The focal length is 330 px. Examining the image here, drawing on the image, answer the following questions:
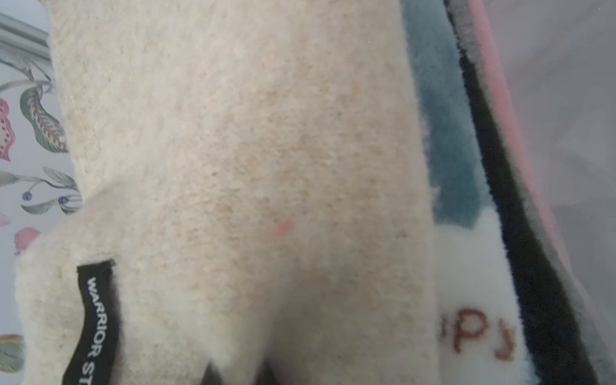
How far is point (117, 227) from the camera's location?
4.19 inches

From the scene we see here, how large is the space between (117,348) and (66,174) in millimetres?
491

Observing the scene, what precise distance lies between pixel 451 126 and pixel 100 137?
159 millimetres

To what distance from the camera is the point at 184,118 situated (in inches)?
4.20

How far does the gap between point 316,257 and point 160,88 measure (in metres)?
0.088

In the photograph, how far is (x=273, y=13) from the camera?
94mm

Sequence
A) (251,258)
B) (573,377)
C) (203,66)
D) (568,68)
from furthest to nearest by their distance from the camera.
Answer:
(568,68)
(573,377)
(203,66)
(251,258)

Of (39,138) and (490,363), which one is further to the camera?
(39,138)

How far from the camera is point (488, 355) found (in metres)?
0.102

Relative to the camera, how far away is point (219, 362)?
3.25 inches

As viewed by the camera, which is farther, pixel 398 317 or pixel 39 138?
pixel 39 138

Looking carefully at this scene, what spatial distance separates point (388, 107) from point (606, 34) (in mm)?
191

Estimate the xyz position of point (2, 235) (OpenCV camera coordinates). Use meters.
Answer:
(-0.423, 0.056, 0.383)

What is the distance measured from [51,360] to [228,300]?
0.085 m

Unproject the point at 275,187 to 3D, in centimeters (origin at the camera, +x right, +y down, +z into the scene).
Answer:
(-0.9, -0.1, 8.7)

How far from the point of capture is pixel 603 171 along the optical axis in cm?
20.2

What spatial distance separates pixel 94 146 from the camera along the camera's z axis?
15.9 centimetres

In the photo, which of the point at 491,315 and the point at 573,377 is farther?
the point at 573,377

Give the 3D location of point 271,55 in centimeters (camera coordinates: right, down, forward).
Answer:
(-1.1, -3.6, 9.2)

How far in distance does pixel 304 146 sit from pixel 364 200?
0.020 m

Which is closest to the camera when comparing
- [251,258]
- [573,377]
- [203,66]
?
[251,258]

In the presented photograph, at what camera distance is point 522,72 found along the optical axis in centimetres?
23.2

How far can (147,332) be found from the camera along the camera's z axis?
9.5 cm
